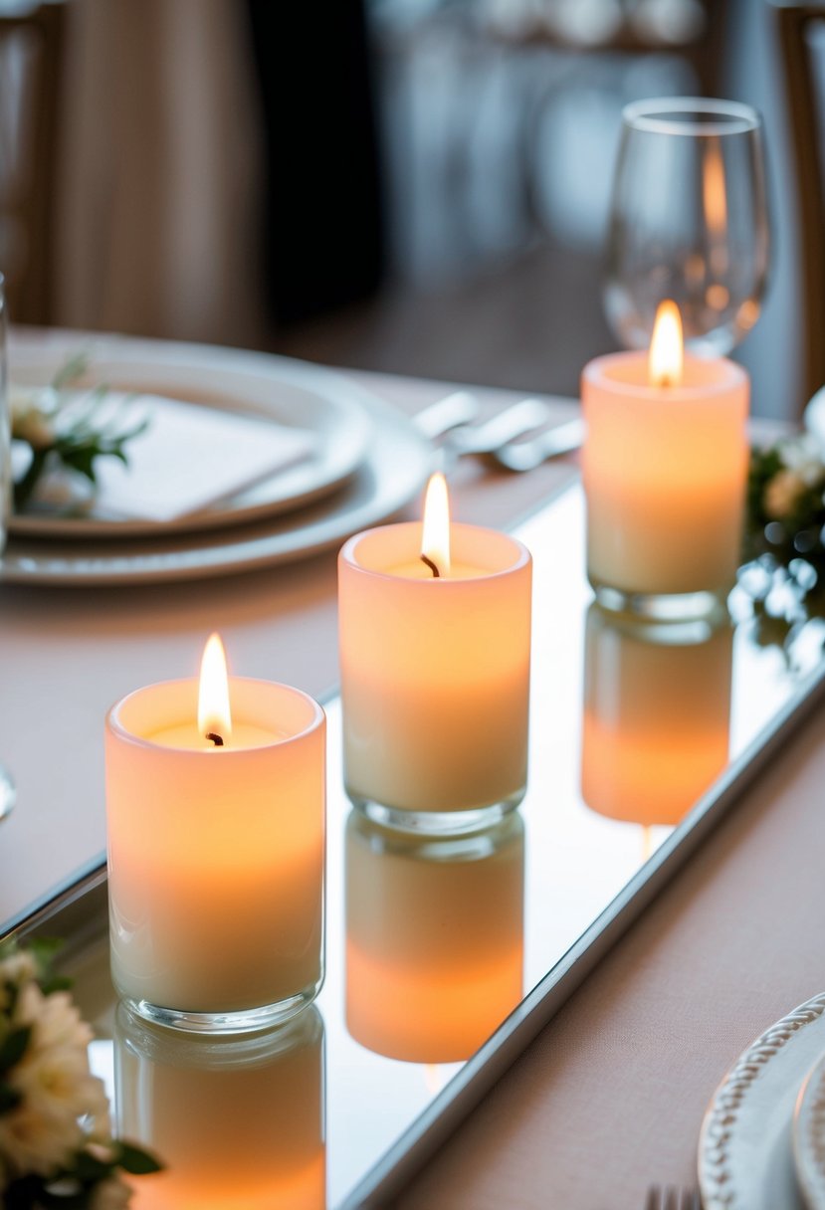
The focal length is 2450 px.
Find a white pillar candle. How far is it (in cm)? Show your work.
Location: (215, 855)
Endpoints: (215, 1029), (230, 681)
Apparent size = sqrt((230 - 215)**2 + (1029 - 681)**2) = 348 px
Actual size ~ 10.4 cm
Distance from the camera = focal length * actual size / apparent size = 2450 * 10.4 / 348 = 73.2 cm
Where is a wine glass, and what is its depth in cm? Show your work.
Location: (689, 220)
Endpoints: (686, 343), (694, 97)
Apparent size = sqrt((694 - 686)**2 + (343 - 97)**2) = 246 px
Actual size ~ 11.4 cm
Distance from the camera = focal length * actual size / apparent size = 2450 * 11.4 / 246 = 113.5 cm
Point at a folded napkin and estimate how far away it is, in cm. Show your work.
Location: (185, 457)
Endpoints: (38, 493), (315, 442)
Apparent size = sqrt((315 - 38)**2 + (493 - 442)**2) = 282 px
Actual size ~ 12.2 cm
Distance from the camera = focal length * actual size / apparent size = 2450 * 12.2 / 282 = 106.0 cm
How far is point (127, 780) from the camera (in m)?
0.727
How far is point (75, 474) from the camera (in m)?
1.027
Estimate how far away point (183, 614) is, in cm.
98.5
